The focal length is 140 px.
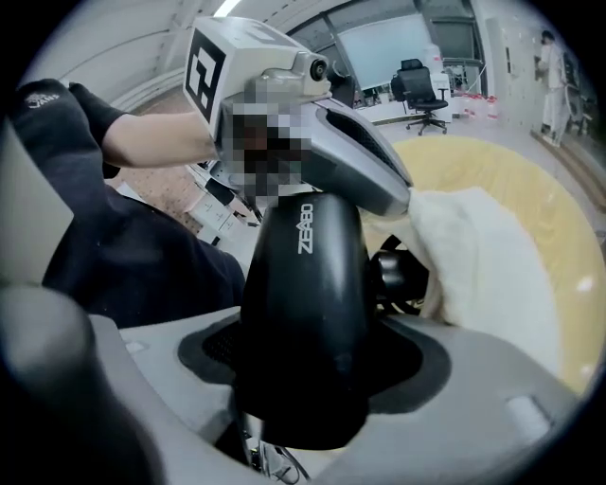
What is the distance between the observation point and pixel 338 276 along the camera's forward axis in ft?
0.328

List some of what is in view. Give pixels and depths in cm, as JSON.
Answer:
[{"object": "black hair dryer", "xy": [304, 283], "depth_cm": 10.1}]

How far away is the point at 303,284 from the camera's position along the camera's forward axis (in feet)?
0.331

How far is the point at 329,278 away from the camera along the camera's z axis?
100 millimetres
